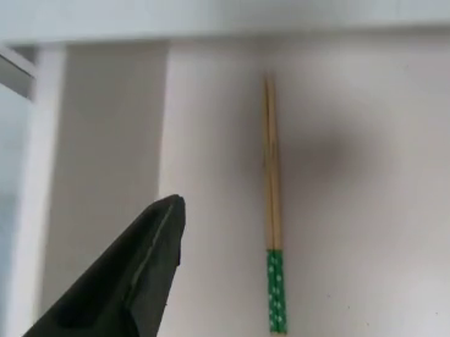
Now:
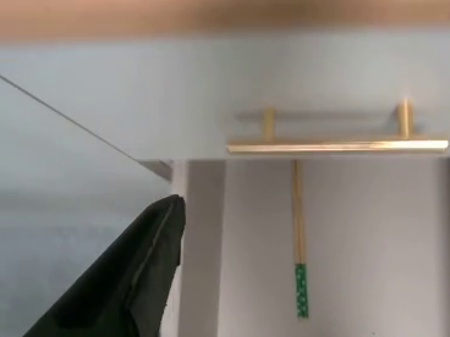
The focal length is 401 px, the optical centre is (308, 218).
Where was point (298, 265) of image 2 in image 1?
[271, 251]
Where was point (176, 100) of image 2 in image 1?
out of view
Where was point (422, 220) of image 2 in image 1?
out of view
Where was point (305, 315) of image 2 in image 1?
[281, 330]
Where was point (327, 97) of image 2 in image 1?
out of view
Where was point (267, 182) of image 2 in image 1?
[224, 125]
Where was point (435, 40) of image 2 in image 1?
out of view
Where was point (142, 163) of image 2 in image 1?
out of view
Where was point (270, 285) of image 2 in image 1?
[229, 281]
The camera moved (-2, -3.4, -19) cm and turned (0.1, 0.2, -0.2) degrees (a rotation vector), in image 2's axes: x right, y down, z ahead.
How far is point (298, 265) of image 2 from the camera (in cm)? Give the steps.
Same point in image 1: (271, 251)
Lens distortion: small
Corrected for the turn = (271, 251) rotated by (-0.1, -0.2, 0.2) degrees = (269, 252)
Parallax in x = 269 − 298 = -29 px
Pixels from centre = 269 − 308 = -39 px
Depth = (focal length × move right − pixels from centre × move ahead) ÷ parallax = (401 × (-2) − (-39) × (-19)) ÷ (-29) = (-802 − 741) ÷ (-29) = -1543 ÷ (-29) = 53.2 cm
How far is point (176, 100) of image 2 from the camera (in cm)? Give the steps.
Same point in image 1: out of view, so can't triangulate
Depth by eye ≈ 24.2 cm
